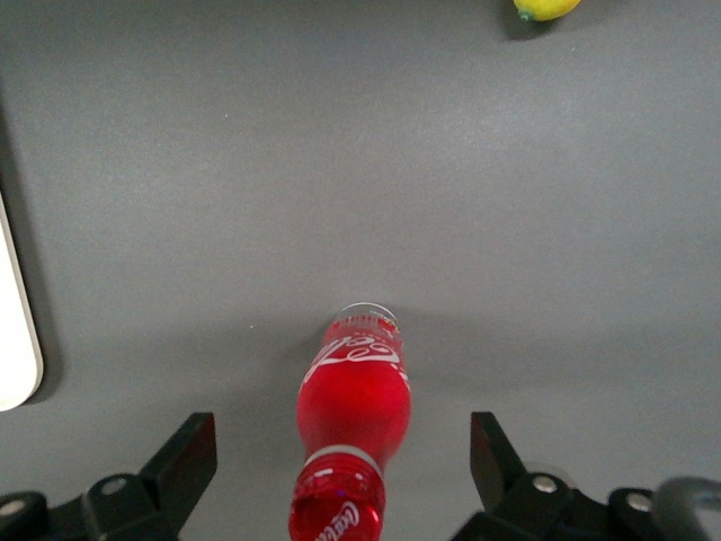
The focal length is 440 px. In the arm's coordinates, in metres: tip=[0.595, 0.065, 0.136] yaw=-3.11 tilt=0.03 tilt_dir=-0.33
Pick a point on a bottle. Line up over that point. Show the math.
Bottle: pixel (350, 399)
Going straight down, the gripper lands at: (338, 420)
Error right in the picture ≈ 0.003 m
Error up in the picture ≈ 0.002 m
Picture right, in the arm's axes = (cos(yaw), sin(yaw)) = (cos(-3.11), sin(-3.11)) = (-1.000, -0.032)
Picture up, in the arm's axes = (-sin(yaw), cos(yaw)) = (0.032, -1.000)
Move = error right · picture right + error up · picture up = 0.003 · (-1.000, -0.032) + 0.002 · (0.032, -1.000) = (-0.003, -0.002) m
New position = tip + move = (0.595, 0.065) + (-0.003, -0.002) = (0.592, 0.063) m
Length of the move = √((-0.003)² + (-0.002)²) = 0.004 m
Lined up to begin with (within 0.02 m)? 0.004 < 0.02, so yes
